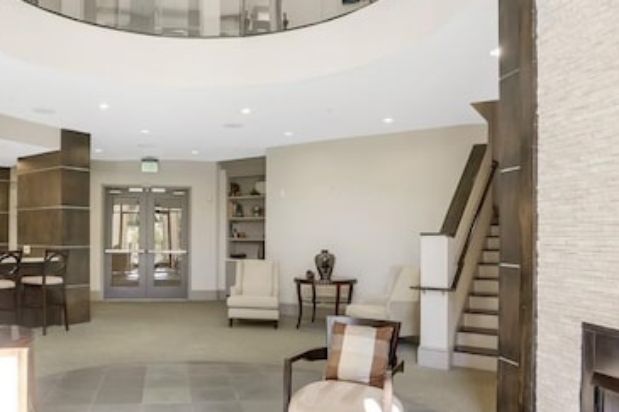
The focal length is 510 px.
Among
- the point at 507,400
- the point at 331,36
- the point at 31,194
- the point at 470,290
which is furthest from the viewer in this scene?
the point at 31,194

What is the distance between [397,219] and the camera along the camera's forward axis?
26.2ft

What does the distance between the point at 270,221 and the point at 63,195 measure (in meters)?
3.51

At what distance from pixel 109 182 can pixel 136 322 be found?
3766mm

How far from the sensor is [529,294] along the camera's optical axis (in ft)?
10.3

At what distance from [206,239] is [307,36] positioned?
6.12 metres

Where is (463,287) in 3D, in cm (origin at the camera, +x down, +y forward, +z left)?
(93, 598, -169)

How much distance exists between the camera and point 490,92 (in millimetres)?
5958

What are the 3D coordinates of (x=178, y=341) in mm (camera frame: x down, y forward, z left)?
(1747, 6225, 1690)

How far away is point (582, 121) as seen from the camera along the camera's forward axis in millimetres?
2876

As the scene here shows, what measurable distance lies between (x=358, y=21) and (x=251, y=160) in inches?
215

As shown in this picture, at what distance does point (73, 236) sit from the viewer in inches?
284

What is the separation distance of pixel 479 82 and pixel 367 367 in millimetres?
3453

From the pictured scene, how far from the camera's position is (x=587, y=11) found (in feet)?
9.43

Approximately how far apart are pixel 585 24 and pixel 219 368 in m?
4.04

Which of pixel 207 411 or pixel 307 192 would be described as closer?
pixel 207 411

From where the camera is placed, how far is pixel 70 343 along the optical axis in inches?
230

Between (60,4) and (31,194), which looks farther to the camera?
(31,194)

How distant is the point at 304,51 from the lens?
5.18 m

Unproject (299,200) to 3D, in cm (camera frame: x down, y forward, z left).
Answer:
(-7, 872, 22)

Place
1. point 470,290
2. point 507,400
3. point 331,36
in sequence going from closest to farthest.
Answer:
1. point 507,400
2. point 331,36
3. point 470,290

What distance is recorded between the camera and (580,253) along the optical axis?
285cm

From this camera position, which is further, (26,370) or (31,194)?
(31,194)
